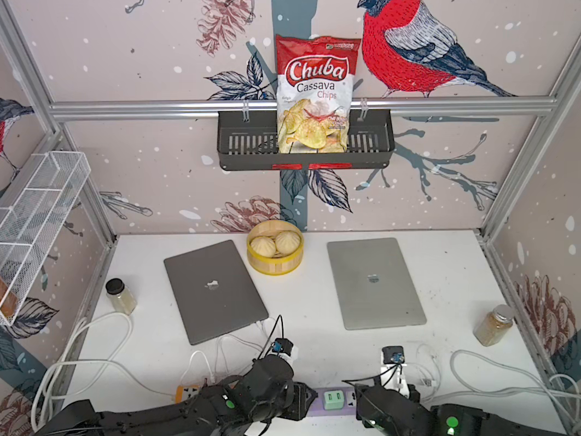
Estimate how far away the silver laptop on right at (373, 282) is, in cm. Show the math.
Edge pixels: (336, 290), (410, 275)
Actual size ~ 21.6 cm
Size in the image = sqrt((410 - 336)**2 + (290 - 275)**2) = 76 px
Focal length ~ 400 px
Distance from the camera = focal length * actual size / size in the image = 400 * 21.6 / 76 = 113.7 cm
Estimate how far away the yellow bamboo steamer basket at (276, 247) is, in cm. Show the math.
Edge pixels: (247, 247), (304, 247)
Actual size ~ 16.3 cm
Size in the image = 304 - 247 = 57 px
Distance from the camera = focal length * actual size / size in the image = 400 * 16.3 / 57 = 114.4 cm
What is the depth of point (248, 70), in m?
0.917
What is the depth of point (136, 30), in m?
0.831
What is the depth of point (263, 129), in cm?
95.3
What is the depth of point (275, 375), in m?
0.642
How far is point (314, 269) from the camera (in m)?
1.148
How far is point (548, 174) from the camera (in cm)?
100.5
